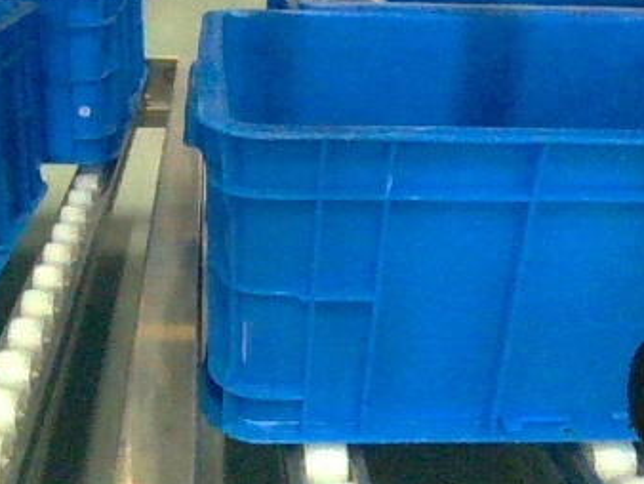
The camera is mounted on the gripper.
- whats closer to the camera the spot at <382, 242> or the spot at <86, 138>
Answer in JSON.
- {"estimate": "spot at <382, 242>"}
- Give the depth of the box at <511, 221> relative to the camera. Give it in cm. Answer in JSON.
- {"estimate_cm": 33.5}
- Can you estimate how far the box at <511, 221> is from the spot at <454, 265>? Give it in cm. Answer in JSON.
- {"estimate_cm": 3.0}
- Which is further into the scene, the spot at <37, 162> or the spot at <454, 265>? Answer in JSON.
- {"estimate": "spot at <37, 162>"}
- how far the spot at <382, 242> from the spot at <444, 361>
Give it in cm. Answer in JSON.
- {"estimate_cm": 7.2}
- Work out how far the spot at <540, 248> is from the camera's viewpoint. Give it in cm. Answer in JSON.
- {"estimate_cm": 34.4}
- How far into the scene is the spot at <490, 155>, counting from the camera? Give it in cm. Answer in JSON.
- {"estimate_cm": 31.9}
